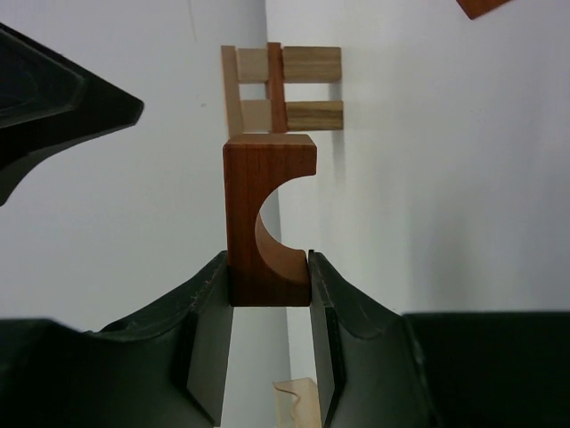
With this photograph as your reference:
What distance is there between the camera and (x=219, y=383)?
0.355 feet

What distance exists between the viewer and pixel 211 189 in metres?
0.744

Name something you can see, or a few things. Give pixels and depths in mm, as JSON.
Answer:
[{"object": "wood block tower", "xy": [276, 89], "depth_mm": 340}, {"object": "arch", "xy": [243, 214], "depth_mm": 115}]

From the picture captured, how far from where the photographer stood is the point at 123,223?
711 mm

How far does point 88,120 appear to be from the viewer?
0.569 feet

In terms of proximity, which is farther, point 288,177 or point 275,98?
point 275,98

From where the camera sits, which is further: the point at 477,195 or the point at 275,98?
the point at 275,98

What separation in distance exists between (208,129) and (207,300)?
0.682m

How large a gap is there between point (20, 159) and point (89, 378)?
18.6 centimetres

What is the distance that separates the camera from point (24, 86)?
0.128 meters

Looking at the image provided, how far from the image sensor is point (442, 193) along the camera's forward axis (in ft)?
0.720

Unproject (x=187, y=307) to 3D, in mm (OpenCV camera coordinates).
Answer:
(-25, 23, 86)

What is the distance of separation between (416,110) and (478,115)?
2.31 inches

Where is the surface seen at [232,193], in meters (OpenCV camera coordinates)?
(-0.018, -0.007, 0.113)

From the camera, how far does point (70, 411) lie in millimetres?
41

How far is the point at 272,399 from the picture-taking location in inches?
32.75

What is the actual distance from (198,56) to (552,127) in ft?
2.285

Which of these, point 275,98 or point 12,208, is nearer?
point 275,98
